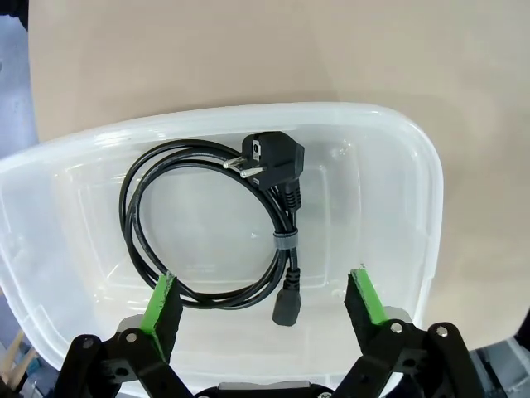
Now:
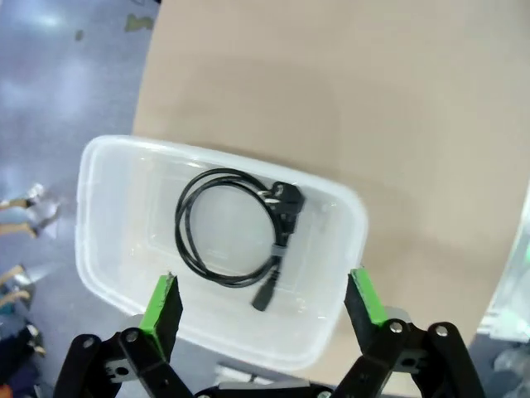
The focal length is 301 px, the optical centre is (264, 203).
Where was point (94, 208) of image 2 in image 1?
[17, 268]
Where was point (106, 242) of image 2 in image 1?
[55, 302]
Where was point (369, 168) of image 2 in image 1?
[384, 75]
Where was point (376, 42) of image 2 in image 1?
out of view
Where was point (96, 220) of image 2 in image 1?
[28, 281]
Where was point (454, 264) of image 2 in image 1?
[519, 182]
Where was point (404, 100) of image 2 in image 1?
out of view
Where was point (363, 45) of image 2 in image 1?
out of view
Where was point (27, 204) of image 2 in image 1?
hidden
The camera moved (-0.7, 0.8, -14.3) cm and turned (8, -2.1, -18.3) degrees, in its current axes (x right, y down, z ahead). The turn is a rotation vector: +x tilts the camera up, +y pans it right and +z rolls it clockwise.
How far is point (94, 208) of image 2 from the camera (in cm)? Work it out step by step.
In image 1: (17, 268)
Lens distortion: too large to triangulate
Estimated depth ~ 34.7 cm
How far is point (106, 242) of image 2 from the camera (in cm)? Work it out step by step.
In image 1: (55, 302)
Lens distortion: too large to triangulate
Estimated depth ~ 38.3 cm
